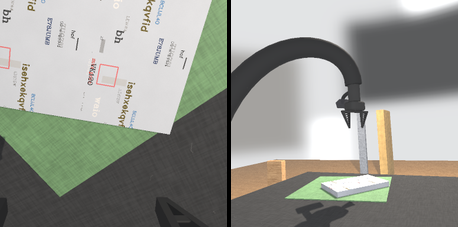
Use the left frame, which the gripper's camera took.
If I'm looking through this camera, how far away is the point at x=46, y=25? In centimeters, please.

25.0 cm

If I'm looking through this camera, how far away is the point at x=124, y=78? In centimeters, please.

27.4 cm

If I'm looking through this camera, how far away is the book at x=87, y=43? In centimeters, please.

25.9 cm

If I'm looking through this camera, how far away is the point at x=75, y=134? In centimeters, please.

30.6 cm

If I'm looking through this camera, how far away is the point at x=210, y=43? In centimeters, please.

28.7 cm

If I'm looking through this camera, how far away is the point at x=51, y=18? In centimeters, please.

24.9 cm

